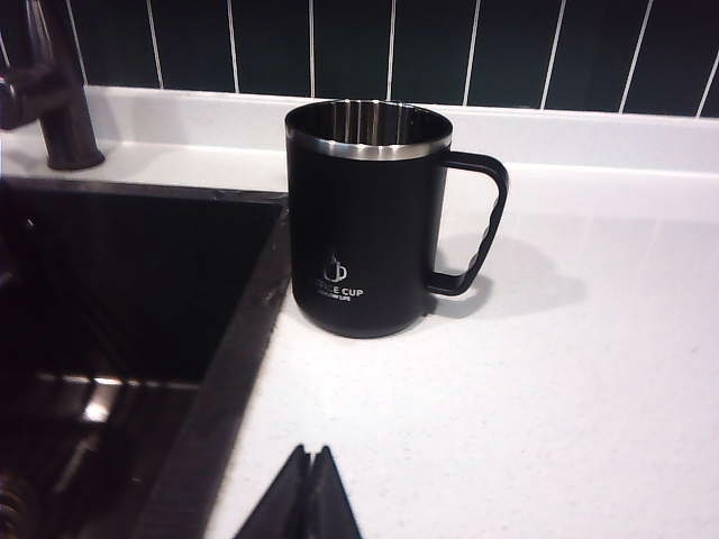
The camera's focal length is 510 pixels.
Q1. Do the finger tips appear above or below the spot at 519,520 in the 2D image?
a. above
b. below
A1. a.

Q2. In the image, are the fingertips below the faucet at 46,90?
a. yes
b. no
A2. a.

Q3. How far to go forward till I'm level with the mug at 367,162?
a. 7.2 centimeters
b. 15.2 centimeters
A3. b.

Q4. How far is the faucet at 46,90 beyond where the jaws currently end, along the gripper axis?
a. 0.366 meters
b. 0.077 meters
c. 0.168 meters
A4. a.

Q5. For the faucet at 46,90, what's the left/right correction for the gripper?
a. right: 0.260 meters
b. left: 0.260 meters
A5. b.

